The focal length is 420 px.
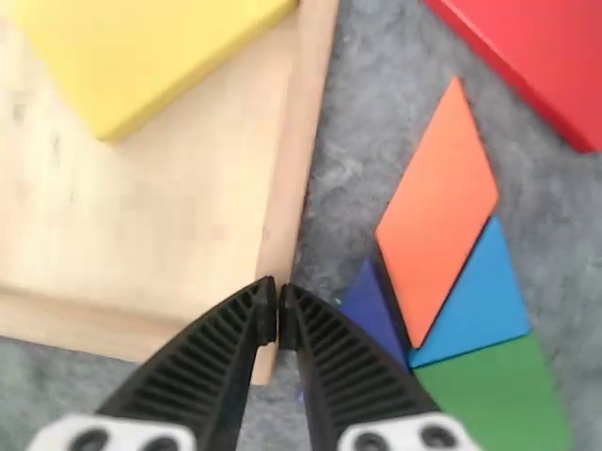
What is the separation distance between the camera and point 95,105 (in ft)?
0.396

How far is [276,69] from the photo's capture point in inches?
4.94

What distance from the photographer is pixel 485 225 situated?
0.117 m

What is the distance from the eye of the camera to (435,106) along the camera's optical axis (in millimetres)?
124

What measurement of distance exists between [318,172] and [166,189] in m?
0.047

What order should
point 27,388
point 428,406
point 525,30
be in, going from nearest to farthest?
1. point 428,406
2. point 525,30
3. point 27,388

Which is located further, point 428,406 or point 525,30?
point 525,30

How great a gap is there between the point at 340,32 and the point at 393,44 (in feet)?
0.053

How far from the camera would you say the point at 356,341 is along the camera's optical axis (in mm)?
98

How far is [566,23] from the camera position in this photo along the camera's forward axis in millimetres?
113

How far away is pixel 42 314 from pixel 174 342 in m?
0.060

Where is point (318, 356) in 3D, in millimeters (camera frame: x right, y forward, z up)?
(2, 96, -30)

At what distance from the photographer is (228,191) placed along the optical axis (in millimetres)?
128

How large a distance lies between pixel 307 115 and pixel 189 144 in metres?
0.037

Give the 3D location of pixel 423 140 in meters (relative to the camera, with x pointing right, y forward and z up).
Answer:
(0.031, 0.117, 0.023)

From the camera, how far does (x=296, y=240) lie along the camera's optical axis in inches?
4.93

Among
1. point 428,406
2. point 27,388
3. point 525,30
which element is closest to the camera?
point 428,406

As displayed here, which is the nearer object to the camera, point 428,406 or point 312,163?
point 428,406

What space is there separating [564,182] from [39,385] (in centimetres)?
17.3

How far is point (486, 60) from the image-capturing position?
121 mm

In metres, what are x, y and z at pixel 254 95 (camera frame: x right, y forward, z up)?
(-0.017, 0.126, 0.039)

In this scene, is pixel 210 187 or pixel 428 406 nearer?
pixel 428 406

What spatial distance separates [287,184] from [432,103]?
0.159ft
